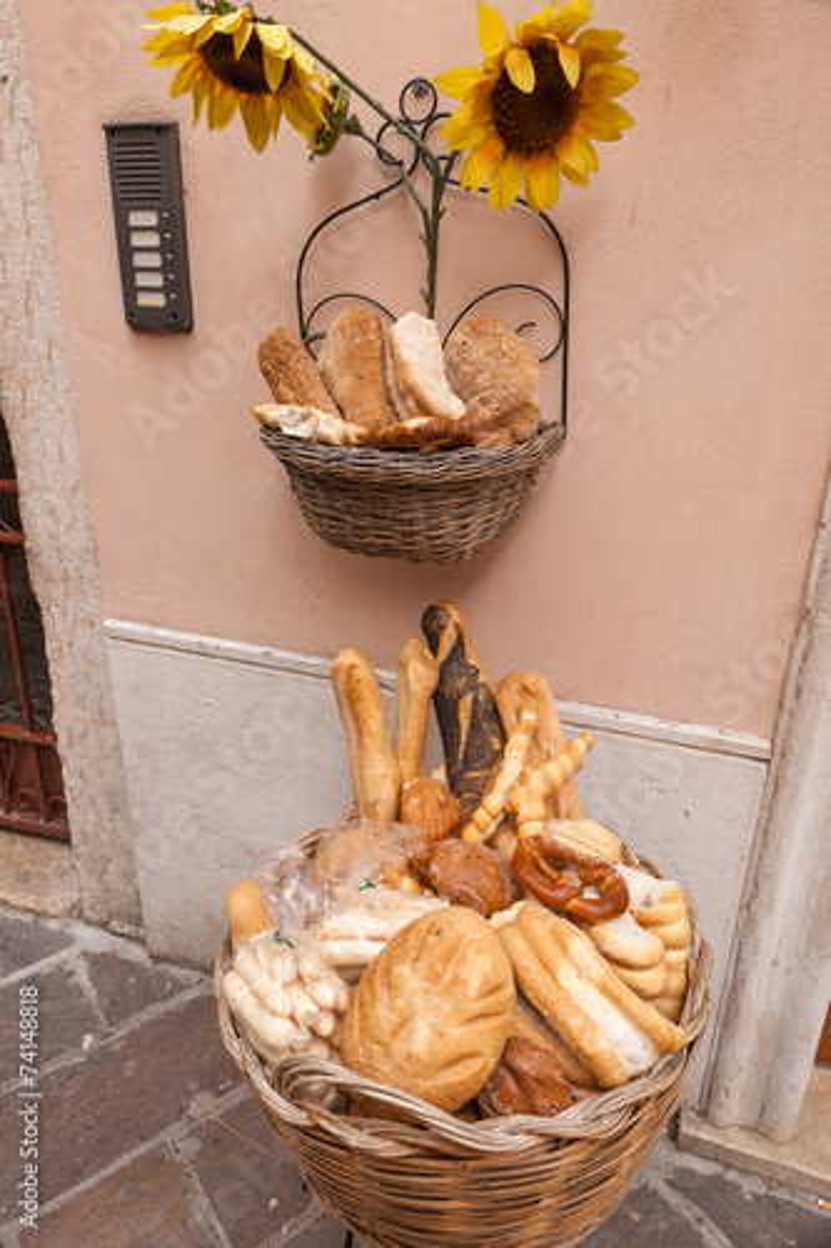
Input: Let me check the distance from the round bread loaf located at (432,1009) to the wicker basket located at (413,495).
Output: About 65 centimeters.
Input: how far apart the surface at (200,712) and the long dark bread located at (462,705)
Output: About 76 centimeters.
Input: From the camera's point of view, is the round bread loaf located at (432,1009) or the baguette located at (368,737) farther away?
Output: The baguette.
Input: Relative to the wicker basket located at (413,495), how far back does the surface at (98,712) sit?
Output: About 89 centimeters.
